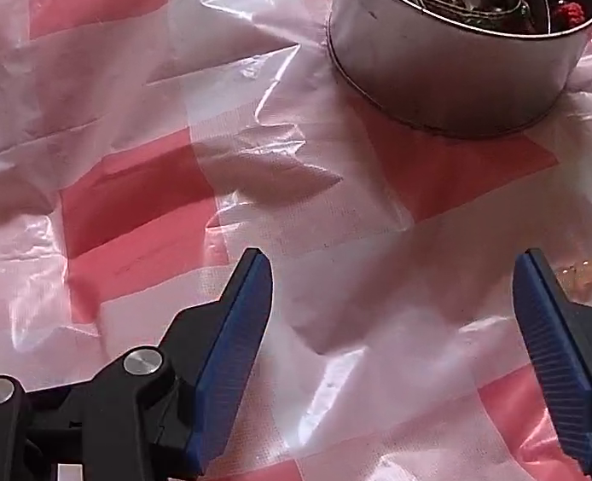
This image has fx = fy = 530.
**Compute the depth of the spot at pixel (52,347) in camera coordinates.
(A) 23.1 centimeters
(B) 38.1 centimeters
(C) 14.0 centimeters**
(C)

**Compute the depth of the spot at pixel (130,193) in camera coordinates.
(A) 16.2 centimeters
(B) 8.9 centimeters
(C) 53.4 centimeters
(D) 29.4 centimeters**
(A)

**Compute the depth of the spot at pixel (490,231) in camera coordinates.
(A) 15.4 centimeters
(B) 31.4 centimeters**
(A)

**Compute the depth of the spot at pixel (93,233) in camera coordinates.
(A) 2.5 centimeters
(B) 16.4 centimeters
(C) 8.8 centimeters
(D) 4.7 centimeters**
(B)

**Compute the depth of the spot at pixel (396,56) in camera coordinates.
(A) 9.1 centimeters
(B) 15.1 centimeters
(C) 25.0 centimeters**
(B)

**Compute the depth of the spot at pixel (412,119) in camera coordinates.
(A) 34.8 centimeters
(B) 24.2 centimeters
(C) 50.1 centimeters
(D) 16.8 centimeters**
(D)

